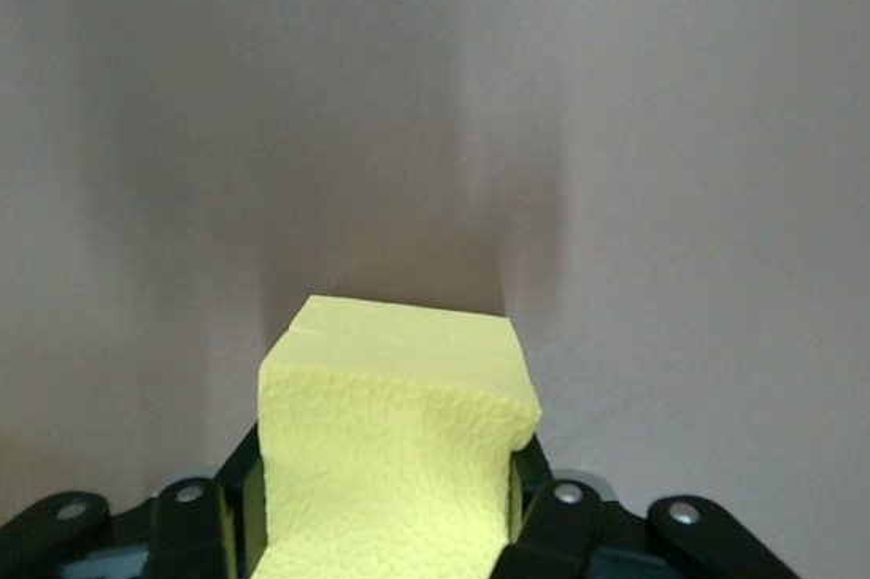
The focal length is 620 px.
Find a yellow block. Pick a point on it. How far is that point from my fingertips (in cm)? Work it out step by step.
Where the fingertips would meet: pixel (395, 459), depth ≈ 16.4 cm
Yellow block: pixel (399, 410), depth ≈ 13.0 cm
Forward = object depth − fingertip depth = 13.0 − 16.4 = -3.4 cm
Right of the fingertips ≈ 0.3 cm
Down from the fingertips ≈ -2.4 cm
Distance = √(forward² + right² + down²) = √((-3.4)² + 0.3² + (-2.4)²) = 4.2 cm
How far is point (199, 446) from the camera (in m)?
0.196
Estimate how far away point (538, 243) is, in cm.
18.8
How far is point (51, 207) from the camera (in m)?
0.187
